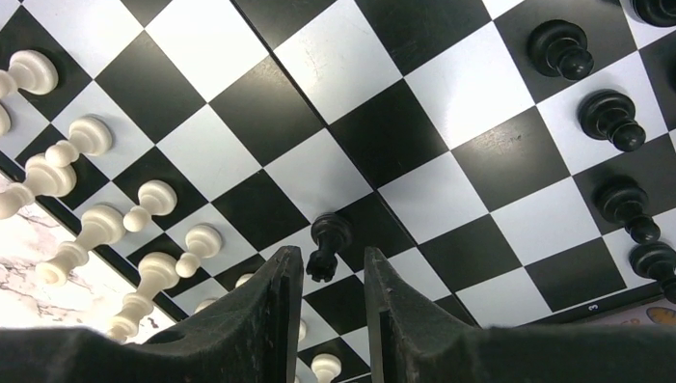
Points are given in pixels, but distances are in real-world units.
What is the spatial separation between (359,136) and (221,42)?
0.187 feet

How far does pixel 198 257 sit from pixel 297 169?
0.202 ft

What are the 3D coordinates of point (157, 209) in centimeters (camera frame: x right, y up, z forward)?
(-7.6, -0.8, 17.6)

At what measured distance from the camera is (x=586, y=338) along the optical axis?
32 millimetres

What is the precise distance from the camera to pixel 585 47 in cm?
12.3

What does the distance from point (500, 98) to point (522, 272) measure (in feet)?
0.256

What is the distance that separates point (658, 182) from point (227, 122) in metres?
0.157

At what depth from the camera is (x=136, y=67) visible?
15.3 cm

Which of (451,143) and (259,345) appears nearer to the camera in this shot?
(259,345)

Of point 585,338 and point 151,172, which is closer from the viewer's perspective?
point 585,338

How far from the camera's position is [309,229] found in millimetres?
179

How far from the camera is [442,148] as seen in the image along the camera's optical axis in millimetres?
151

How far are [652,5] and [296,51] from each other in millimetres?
104

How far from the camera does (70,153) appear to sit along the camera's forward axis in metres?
0.155

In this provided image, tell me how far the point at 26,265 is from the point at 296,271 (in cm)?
21.1

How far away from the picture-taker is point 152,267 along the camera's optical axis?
0.194 m

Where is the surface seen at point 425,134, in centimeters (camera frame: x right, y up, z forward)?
(3.1, 2.0, 14.9)

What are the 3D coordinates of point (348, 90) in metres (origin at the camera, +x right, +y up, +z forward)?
(0.004, 0.035, 0.145)

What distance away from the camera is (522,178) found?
0.500 feet

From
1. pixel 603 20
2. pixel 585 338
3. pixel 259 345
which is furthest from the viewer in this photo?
pixel 603 20

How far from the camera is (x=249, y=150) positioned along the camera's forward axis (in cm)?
16.4

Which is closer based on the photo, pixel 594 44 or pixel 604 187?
pixel 594 44

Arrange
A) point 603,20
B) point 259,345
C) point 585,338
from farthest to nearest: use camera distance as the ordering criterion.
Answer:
point 603,20
point 259,345
point 585,338
